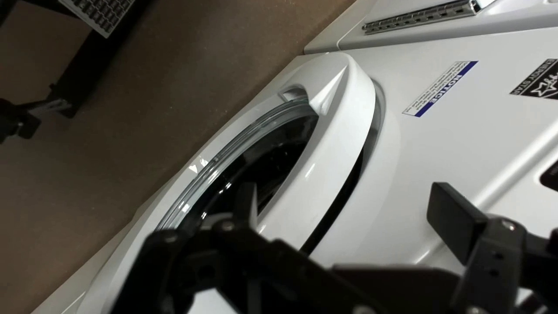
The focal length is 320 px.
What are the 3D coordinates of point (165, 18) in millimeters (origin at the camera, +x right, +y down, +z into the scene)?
(-290, -350, 803)

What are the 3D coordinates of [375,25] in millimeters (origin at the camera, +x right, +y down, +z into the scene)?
(158, -220, 531)

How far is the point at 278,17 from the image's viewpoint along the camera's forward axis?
0.865 m

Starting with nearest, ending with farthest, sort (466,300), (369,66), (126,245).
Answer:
(466,300) < (369,66) < (126,245)

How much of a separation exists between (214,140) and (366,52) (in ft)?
0.967

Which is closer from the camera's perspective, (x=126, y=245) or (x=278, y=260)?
(x=278, y=260)

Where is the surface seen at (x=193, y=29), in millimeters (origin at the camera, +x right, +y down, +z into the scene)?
(-225, -333, 826)

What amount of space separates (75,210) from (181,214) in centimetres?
52.0

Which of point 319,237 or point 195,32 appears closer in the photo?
point 319,237

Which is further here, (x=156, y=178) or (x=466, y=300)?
(x=156, y=178)

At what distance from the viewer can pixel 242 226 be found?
0.385 feet

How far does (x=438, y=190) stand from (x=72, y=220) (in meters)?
0.999

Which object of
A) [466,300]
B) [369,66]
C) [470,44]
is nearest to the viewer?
[466,300]

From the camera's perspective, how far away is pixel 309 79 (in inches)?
16.53

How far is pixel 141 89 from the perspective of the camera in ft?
2.744

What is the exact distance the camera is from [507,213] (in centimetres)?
17.1

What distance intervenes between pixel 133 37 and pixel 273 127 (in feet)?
1.641

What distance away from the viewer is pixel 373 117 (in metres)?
0.348

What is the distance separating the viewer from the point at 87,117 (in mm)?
825

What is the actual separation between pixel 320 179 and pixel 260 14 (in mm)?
708

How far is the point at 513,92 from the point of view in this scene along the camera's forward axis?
0.759 feet

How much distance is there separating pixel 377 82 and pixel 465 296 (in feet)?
1.176

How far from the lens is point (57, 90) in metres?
0.774
